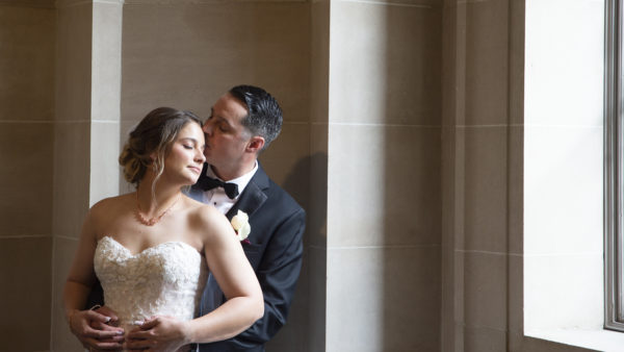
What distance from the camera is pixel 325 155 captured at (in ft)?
9.11

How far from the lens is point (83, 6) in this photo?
2773 millimetres

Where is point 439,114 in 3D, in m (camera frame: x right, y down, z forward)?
(0.52, -0.25, 2.92)

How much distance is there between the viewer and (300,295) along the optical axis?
9.52 feet

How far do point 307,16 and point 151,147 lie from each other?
114 centimetres

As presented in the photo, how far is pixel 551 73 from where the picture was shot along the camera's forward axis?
265 cm

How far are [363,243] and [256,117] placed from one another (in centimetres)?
73

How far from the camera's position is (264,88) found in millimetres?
2891

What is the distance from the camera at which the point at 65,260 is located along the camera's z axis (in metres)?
2.86

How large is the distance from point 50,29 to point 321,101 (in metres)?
1.14

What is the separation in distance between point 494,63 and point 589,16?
398 mm

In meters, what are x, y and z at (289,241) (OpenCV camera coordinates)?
(-0.08, 0.22, 2.44)

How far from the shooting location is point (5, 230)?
9.43 feet

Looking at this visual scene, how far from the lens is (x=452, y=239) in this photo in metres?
2.85

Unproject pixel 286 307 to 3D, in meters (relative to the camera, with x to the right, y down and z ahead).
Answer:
(-0.09, 0.44, 2.41)

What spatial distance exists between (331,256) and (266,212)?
44 centimetres

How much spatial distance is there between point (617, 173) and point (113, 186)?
1920mm

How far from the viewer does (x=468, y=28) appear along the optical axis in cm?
275
